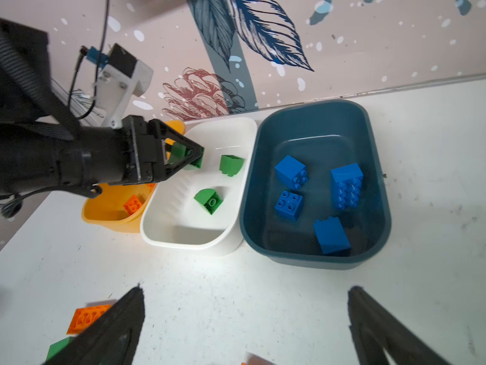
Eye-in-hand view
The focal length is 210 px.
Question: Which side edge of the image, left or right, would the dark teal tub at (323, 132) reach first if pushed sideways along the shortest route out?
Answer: right

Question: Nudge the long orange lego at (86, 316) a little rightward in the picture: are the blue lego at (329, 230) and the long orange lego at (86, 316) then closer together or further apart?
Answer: closer together

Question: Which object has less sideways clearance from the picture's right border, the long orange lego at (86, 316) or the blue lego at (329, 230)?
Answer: the blue lego

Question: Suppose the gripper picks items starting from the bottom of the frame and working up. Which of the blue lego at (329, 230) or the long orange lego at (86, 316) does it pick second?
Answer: the blue lego

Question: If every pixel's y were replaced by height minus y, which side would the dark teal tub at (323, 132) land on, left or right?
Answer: right

